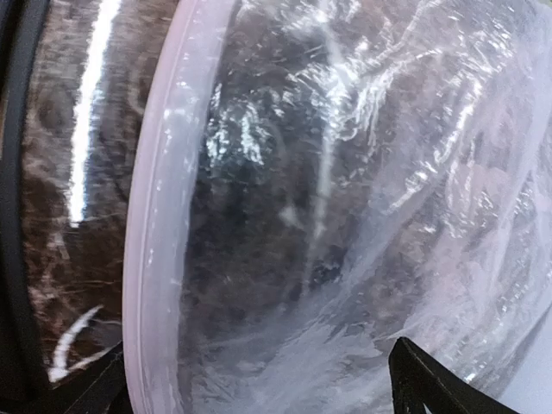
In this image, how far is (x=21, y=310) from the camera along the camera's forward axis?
0.279 feet

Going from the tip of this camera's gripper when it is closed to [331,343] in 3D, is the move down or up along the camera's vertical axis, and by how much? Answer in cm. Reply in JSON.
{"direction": "down", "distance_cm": 2.1}

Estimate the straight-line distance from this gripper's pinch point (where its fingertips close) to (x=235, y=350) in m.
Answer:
0.037

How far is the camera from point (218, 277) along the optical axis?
0.111 meters

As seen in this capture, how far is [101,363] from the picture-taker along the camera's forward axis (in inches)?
2.75

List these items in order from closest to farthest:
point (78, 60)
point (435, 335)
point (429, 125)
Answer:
point (78, 60) < point (429, 125) < point (435, 335)

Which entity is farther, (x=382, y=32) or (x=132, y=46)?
(x=382, y=32)

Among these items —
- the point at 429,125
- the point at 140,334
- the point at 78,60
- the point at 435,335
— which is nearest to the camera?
the point at 78,60

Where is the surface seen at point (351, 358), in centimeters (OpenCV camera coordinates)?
(4.9, 8.9, 15.4)

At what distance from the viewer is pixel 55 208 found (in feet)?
0.276

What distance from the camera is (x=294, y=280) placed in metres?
0.124

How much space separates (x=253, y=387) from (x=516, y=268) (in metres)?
0.262

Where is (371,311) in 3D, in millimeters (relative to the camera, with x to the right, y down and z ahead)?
(56, 57, 147)

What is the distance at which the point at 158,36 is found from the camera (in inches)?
3.20

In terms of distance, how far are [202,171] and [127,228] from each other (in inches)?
1.31

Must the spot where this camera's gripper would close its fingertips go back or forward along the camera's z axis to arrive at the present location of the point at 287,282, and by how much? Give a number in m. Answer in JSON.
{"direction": "forward", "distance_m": 0.029}

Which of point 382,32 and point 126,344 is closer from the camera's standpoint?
point 126,344

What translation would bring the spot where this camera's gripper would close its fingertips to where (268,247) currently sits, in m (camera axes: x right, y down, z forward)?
(0.000, -0.036, 0.022)

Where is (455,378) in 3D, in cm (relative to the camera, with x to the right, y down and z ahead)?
(5.3, 4.8, 6.2)

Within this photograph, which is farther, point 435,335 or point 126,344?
point 435,335

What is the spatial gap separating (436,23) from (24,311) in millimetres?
232

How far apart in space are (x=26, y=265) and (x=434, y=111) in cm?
19.2

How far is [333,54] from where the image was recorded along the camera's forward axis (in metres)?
0.103

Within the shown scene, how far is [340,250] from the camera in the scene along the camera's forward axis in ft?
0.419

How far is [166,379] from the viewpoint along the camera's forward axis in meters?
0.115

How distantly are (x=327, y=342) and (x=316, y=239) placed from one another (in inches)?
2.46

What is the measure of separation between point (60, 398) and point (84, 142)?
77mm
